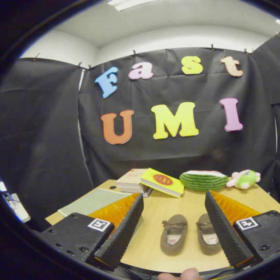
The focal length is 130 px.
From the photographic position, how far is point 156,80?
0.93m

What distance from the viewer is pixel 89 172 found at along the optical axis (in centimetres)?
120.9

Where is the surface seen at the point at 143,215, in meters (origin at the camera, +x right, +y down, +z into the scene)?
(-0.008, 0.414, 0.504)

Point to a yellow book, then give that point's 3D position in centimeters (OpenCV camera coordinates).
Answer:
(161,182), at (11.4, 28.0, 68.1)

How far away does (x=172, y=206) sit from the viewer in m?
0.55

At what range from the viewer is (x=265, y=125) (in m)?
0.58

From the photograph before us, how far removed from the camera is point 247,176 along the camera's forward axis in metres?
0.44

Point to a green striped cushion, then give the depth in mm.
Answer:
(203, 180), 590 mm

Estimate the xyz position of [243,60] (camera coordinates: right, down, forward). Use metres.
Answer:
(0.839, -0.857, 0.592)

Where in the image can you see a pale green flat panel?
(91, 201)

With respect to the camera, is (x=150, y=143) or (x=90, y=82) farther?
(x=90, y=82)

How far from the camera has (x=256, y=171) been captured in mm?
641

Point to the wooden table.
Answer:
(170, 208)

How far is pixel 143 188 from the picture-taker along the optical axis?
2.255 feet

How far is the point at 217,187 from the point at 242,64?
118.1cm

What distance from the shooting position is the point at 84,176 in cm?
114.7

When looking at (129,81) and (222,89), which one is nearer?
(222,89)

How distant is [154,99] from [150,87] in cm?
13.6

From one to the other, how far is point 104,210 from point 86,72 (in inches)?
61.46

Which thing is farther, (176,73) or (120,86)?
(120,86)

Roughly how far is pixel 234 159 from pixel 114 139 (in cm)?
100.3
